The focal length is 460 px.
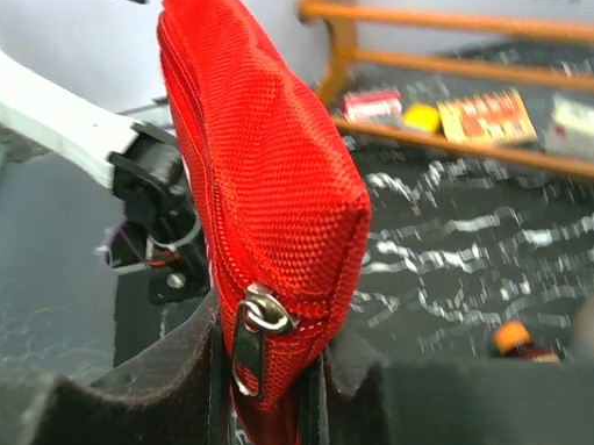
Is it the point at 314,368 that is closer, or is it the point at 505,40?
the point at 314,368

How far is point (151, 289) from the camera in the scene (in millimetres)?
525

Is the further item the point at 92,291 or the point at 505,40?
the point at 505,40

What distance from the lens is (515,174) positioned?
21.60 inches

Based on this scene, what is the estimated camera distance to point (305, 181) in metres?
0.075

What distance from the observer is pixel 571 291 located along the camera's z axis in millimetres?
441

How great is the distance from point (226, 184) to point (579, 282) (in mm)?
465

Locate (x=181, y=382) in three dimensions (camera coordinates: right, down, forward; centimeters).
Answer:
(-1.8, 2.5, 6.9)

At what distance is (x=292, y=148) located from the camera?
0.265 ft

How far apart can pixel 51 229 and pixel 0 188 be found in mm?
162

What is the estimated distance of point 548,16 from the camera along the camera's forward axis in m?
0.546

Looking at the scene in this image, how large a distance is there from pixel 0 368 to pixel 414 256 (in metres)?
0.476

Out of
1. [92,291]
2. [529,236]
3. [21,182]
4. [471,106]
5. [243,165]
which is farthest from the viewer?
[21,182]

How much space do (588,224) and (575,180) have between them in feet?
0.214

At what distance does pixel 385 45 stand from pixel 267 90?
0.687 m

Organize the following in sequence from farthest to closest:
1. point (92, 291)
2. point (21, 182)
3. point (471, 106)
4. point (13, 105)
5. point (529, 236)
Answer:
point (21, 182), point (471, 106), point (92, 291), point (529, 236), point (13, 105)

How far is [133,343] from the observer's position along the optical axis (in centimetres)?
48.7

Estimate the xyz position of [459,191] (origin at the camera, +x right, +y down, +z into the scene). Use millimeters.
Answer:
(194, -37, 548)

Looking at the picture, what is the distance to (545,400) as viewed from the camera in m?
0.032

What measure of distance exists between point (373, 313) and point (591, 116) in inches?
12.84

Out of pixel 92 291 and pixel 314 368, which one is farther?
pixel 92 291

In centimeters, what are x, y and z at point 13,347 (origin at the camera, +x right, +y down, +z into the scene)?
(-32.5, 14.4, 51.2)

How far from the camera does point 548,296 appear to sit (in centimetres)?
44.2
